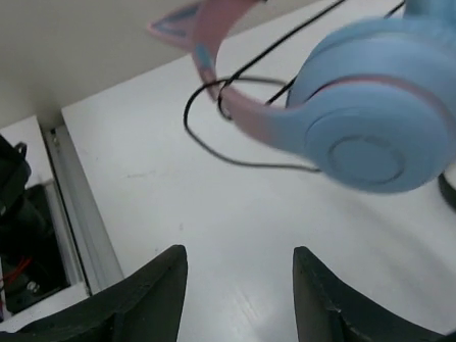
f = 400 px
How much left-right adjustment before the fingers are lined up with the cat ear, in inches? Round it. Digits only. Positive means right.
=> -2
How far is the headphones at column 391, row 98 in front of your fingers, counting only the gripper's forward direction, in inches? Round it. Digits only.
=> 2
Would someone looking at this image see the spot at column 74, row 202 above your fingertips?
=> yes
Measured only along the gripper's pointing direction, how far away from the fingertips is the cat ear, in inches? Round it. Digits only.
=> 7
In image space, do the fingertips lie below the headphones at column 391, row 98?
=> yes
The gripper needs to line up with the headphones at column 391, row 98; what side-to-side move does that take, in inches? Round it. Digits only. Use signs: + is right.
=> +2
